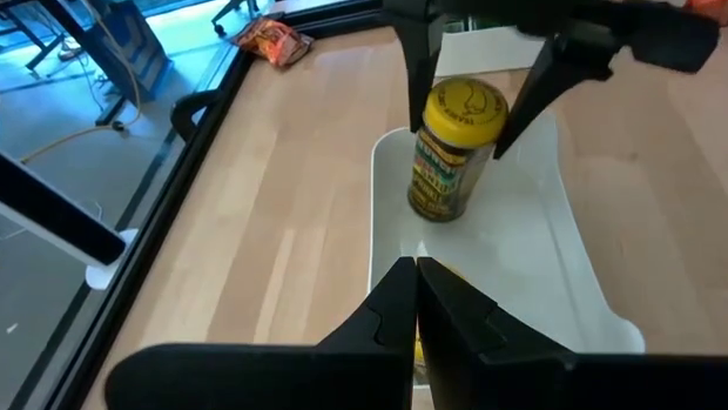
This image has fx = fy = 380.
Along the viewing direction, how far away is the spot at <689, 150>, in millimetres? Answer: 319 mm.
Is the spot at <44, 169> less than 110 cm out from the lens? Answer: No.
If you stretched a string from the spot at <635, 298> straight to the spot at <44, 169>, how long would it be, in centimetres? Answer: 296.0 cm.
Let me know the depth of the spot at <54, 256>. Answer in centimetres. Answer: 173.0 cm.
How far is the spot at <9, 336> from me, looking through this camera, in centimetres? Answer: 151.6 cm.
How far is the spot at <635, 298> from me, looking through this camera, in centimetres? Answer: 26.1 cm.
